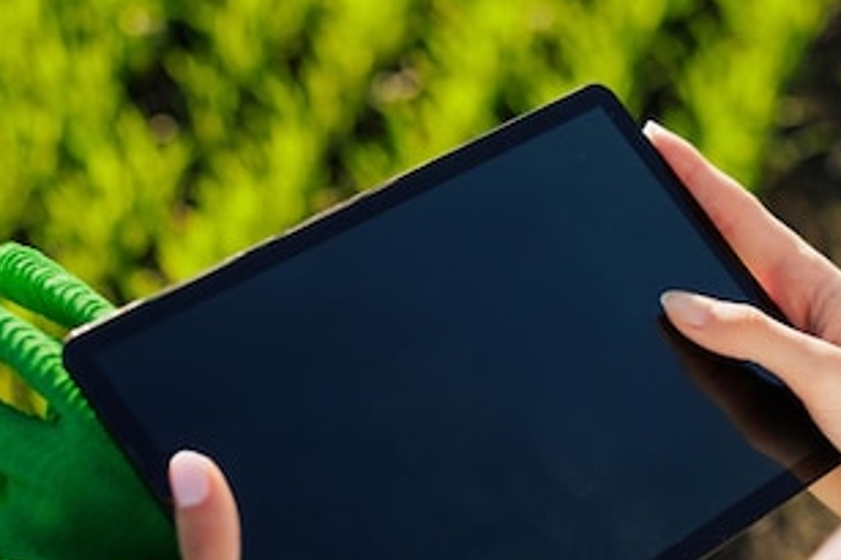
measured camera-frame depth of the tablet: 0.890m
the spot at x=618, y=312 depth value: 0.930m
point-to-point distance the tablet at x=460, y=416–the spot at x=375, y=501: 0.054m
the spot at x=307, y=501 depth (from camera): 0.849m
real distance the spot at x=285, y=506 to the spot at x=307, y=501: 0.009m
